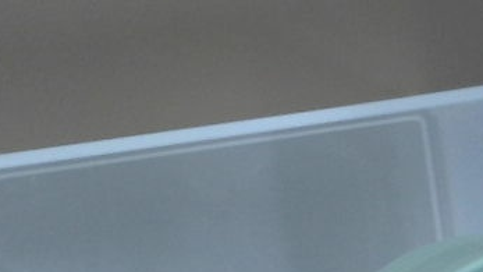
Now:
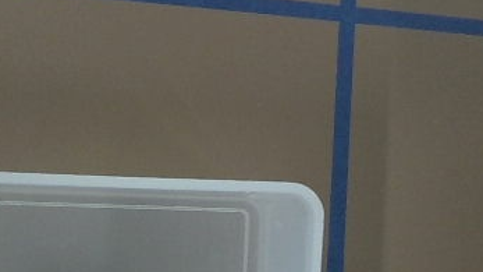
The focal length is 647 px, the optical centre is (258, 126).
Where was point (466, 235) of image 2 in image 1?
out of view
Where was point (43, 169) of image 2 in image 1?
[183, 116]
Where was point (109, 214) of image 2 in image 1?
[266, 152]
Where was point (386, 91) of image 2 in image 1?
out of view
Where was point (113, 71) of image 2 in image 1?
out of view
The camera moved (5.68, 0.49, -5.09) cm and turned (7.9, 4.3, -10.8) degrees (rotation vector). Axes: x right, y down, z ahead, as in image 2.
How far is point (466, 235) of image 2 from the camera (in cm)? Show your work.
Match in image 1: out of view, so can't triangulate
Estimated depth ≈ 39.4 cm
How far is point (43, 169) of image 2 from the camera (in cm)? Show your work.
Match in image 1: (183, 116)
Lens distortion: small
Without the rotation = (183, 116) rotated by (-7.9, -4.3, 10.8) degrees = (128, 187)
Shift in x = 128 − 43 = 85 px
Pixels from centre = 128 − 258 = -130 px
Depth = (focal length × move right − pixels from centre × move ahead) ÷ shift = (647 × 5.68 − (-130) × (-5.09)) ÷ 85 = (3674.96 − 661.7) ÷ 85 = 3013.26 ÷ 85 = 35.5 cm
